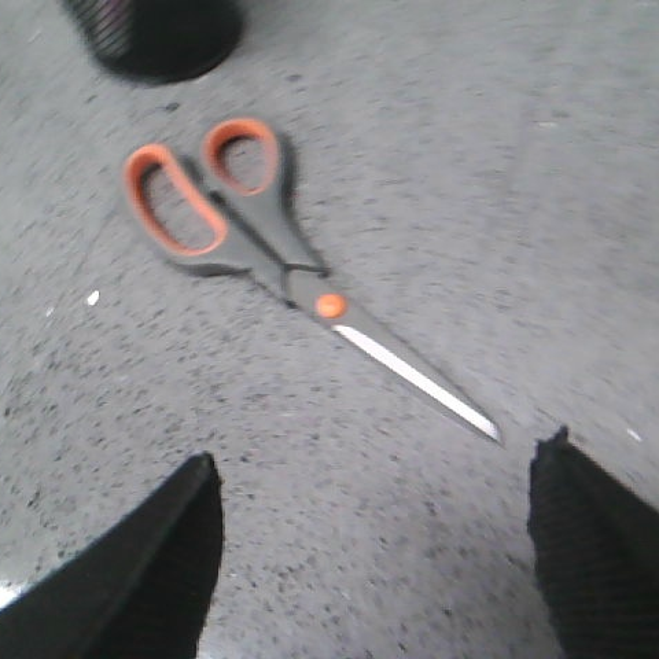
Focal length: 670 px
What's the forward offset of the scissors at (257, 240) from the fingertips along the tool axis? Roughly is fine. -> Still 0.18 m.
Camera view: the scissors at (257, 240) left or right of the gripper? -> Confirmed: left.
